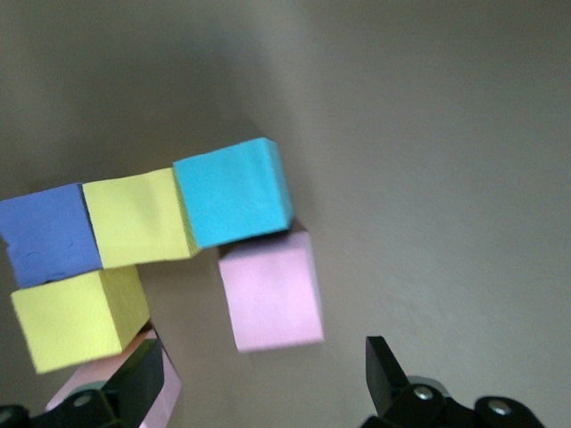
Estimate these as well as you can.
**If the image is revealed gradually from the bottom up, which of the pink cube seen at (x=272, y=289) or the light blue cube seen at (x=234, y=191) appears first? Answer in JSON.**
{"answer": "the pink cube"}

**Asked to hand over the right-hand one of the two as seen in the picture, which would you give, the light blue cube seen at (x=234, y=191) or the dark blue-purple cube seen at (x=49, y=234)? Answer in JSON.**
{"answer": "the light blue cube"}

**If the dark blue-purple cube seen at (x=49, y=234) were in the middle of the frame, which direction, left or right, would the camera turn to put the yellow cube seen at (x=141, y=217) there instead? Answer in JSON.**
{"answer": "right"}

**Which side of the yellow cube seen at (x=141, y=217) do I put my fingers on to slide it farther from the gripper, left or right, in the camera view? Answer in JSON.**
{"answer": "right"}

